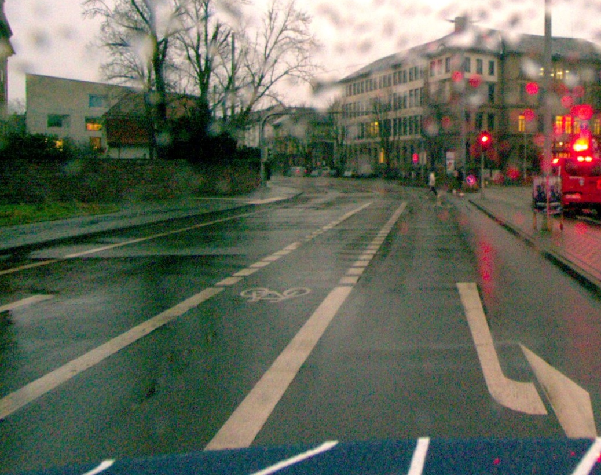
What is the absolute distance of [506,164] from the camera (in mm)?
67657

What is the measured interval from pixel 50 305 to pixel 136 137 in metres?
62.7

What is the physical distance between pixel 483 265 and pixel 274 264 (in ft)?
12.9

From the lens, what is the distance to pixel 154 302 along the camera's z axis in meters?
7.99

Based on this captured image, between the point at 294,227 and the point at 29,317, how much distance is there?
9.71 m

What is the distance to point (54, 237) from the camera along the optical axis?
51.9ft

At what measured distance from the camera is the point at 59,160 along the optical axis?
2871 centimetres

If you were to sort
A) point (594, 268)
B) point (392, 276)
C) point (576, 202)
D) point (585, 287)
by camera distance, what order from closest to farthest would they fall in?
point (585, 287)
point (594, 268)
point (392, 276)
point (576, 202)

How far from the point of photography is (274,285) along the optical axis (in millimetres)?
8444

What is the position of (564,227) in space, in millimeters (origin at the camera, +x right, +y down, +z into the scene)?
(7298, -184, 13305)

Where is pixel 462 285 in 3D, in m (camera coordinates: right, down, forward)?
(2.43, 0.72, 7.53)

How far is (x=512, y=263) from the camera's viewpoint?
345 inches

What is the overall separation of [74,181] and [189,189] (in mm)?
6867

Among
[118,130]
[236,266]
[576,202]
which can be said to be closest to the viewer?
[236,266]

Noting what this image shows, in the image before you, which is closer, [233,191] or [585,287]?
[585,287]

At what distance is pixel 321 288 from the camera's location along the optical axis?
8063 mm

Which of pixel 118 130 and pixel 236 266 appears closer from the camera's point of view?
pixel 236 266

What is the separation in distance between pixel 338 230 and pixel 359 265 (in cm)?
599

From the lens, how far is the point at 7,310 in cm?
818

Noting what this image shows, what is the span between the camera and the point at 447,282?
7687 mm

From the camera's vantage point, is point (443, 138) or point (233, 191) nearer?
point (233, 191)

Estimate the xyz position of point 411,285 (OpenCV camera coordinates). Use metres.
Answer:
(1.72, 0.72, 7.77)

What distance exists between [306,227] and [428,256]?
7307mm
